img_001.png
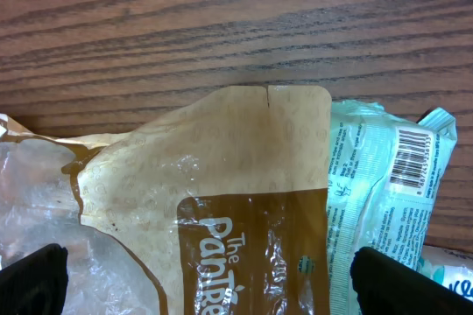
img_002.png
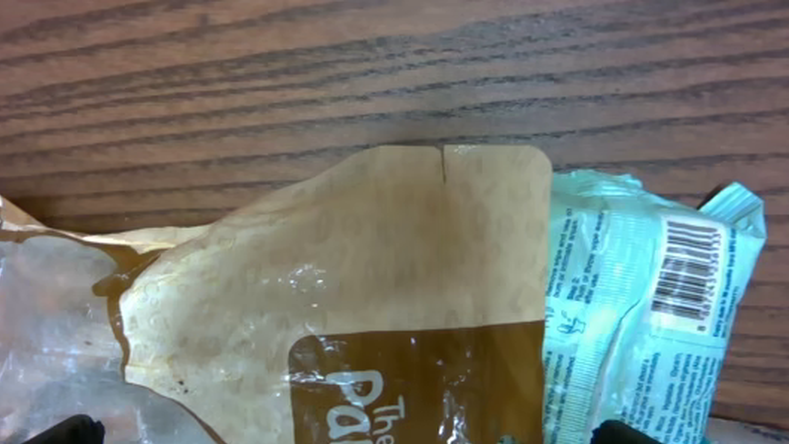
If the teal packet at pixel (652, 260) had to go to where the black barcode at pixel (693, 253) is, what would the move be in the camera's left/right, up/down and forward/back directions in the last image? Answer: 10 mm right, 1 mm up, 1 mm back
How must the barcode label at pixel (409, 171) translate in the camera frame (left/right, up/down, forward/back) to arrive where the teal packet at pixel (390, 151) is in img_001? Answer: 8 mm left, 9 mm up, 0 mm forward
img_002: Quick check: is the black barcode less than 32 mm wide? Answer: yes
